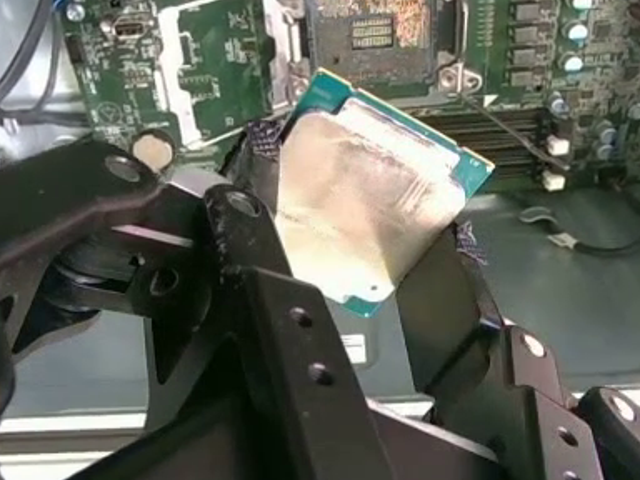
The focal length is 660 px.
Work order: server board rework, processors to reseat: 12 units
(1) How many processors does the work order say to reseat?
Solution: 12 units
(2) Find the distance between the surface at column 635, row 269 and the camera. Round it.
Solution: 0.30 m
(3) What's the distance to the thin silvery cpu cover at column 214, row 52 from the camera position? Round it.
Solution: 0.31 m
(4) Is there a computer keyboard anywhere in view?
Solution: No, there isn't.
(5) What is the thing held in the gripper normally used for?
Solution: Processing data in a computer
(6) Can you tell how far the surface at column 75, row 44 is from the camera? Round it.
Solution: 0.31 m
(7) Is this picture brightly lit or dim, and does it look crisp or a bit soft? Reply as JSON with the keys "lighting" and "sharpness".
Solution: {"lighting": "bright", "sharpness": "a bit soft"}
